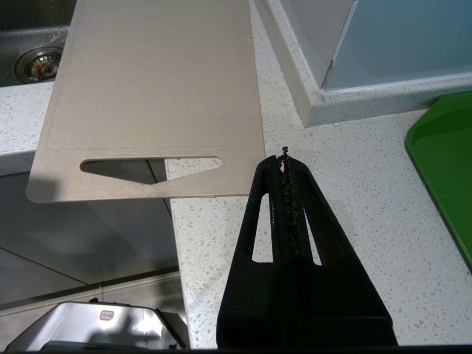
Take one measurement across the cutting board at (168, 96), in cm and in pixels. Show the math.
True size ≈ 24.9 cm
Opposite edges: (49, 101), (257, 93)
Apparent size = √((257 - 49)² + (101 - 93)²) = 208 px
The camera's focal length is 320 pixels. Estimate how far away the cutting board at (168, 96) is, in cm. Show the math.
Depth = focal length × true size / apparent size = 320 × 24.9 / 208 = 38.3 cm
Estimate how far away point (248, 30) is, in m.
0.466
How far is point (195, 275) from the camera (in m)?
0.288
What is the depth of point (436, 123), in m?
0.384
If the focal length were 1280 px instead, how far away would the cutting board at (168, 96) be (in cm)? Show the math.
Depth = focal length × true size / apparent size = 1280 × 24.9 / 208 = 153.2 cm
